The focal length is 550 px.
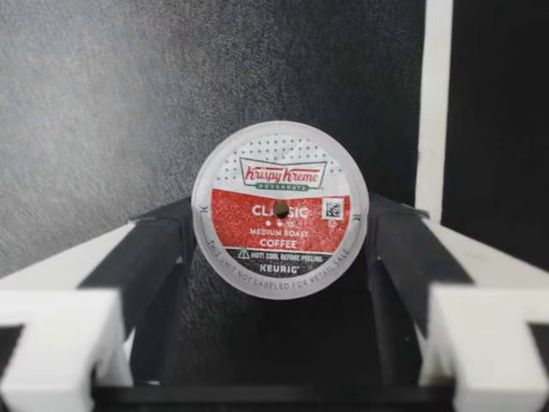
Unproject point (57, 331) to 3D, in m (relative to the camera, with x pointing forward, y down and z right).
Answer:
(0.063, 0.014, -0.025)

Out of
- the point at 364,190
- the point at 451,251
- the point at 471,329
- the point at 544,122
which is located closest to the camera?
the point at 471,329

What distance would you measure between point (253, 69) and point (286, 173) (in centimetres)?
5.2

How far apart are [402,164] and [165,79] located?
87 millimetres

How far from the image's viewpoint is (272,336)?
191 mm

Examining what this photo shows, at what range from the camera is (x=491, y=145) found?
18.5 cm

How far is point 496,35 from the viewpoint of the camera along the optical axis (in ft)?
0.602

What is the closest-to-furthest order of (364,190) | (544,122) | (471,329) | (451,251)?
1. (471,329)
2. (451,251)
3. (364,190)
4. (544,122)

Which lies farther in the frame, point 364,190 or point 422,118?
point 422,118

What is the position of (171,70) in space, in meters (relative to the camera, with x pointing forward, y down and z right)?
(0.189, -0.050, -0.035)

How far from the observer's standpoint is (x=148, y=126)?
0.191m

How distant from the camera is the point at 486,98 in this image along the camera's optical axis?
0.606 feet

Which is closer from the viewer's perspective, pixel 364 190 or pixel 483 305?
pixel 483 305

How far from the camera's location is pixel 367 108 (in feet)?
0.612

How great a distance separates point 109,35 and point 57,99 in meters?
0.029

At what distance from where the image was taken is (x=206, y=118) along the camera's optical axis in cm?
19.0

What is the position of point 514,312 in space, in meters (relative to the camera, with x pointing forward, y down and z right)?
(0.065, 0.012, 0.029)

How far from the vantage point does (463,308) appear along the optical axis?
0.216 feet

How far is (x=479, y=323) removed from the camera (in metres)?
0.063

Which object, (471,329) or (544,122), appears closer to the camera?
(471,329)

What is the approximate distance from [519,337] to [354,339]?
0.431 ft

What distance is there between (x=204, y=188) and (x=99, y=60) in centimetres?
7.2

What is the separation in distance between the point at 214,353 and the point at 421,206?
0.289 feet
